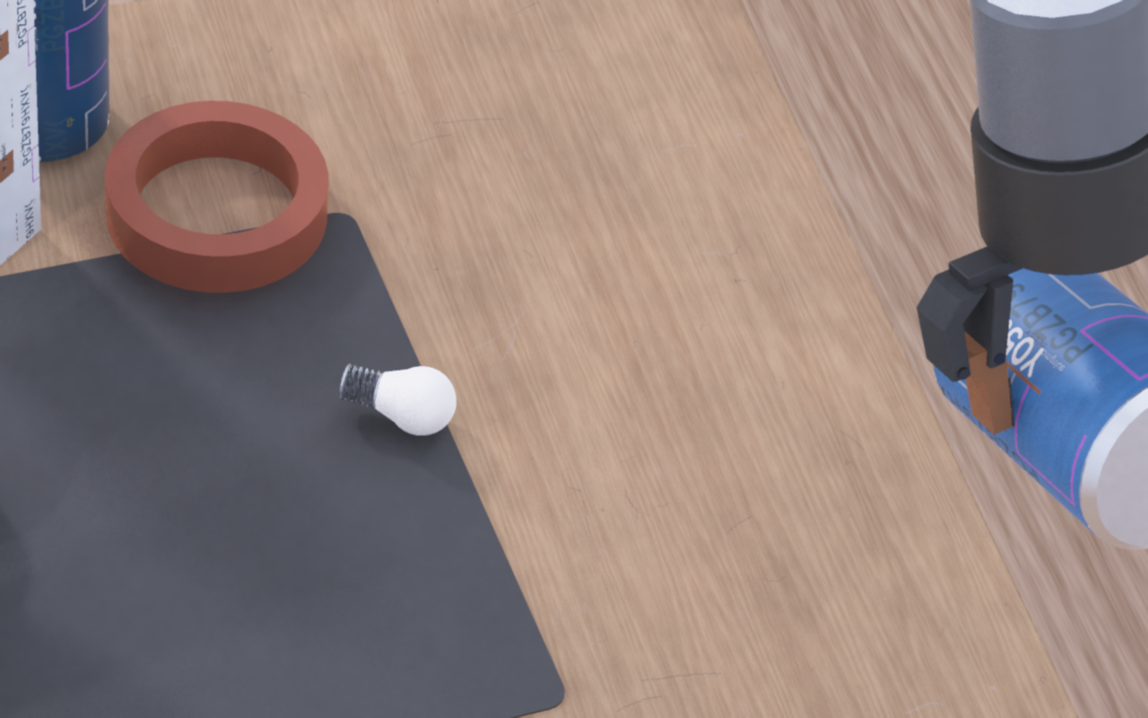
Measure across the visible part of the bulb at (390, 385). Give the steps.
Real size ~ 5.3 cm
Endpoints: (348, 364), (452, 416)
Size in the image = sqrt((452 - 348)**2 + (416 - 364)**2) = 116 px
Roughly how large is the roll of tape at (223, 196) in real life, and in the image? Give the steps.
Real size ~ 10.3 cm
Endpoints: (105, 196), (327, 196)
Size in the image = 327 - 105 = 222 px
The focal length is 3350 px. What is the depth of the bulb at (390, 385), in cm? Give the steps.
Distance from the camera = focal length * real size / size in the image = 3350 * 5.3 / 116 = 153.1 cm
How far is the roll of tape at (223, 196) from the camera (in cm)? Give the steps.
Distance from the camera = focal length * real size / size in the image = 3350 * 10.3 / 222 = 155.4 cm
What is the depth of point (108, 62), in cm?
158.1
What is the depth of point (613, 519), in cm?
147.6
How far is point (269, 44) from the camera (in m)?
1.666
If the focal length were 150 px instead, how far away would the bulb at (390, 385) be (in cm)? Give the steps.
Distance from the camera = focal length * real size / size in the image = 150 * 5.3 / 116 = 6.9 cm
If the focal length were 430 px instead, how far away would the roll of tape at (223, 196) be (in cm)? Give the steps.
Distance from the camera = focal length * real size / size in the image = 430 * 10.3 / 222 = 20.0 cm
